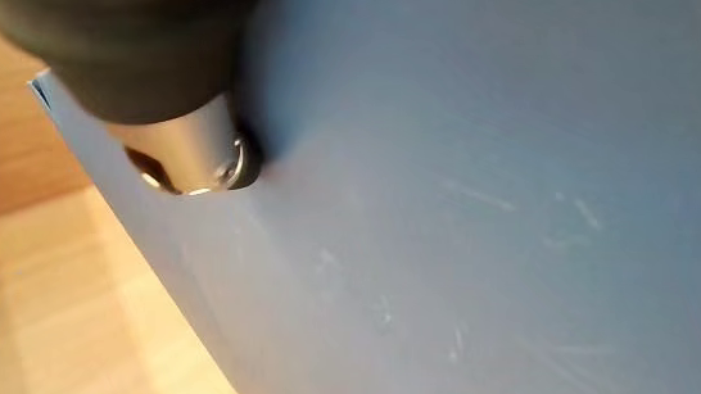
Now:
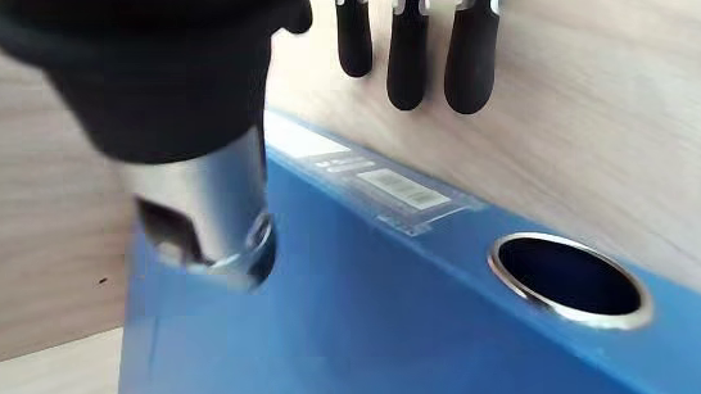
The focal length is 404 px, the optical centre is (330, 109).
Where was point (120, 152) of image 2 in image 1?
on the gripper
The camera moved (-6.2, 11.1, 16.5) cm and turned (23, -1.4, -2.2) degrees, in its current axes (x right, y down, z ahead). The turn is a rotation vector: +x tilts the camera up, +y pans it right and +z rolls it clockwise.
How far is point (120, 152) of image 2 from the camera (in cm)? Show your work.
Match in image 1: it moves with the camera, so can't triangulate
Depth ≈ 6.7 cm
